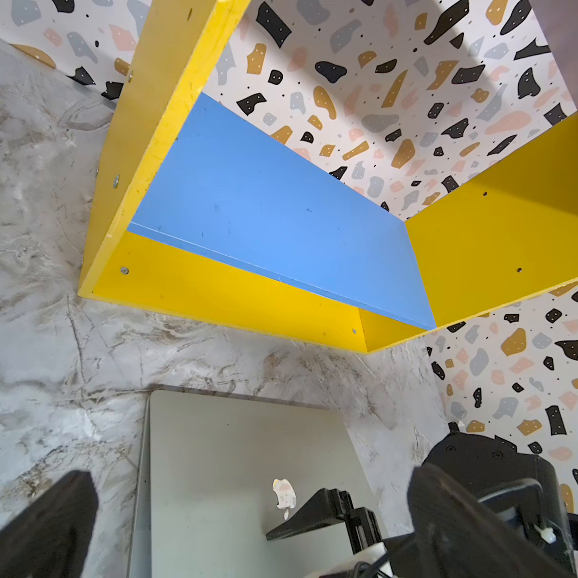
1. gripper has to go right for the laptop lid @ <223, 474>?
No.
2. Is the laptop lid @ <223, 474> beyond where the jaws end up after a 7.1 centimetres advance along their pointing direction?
Yes.
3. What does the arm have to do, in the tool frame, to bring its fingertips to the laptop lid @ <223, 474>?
Left by 3.3 centimetres, down by 23.4 centimetres and forward by 17.7 centimetres.
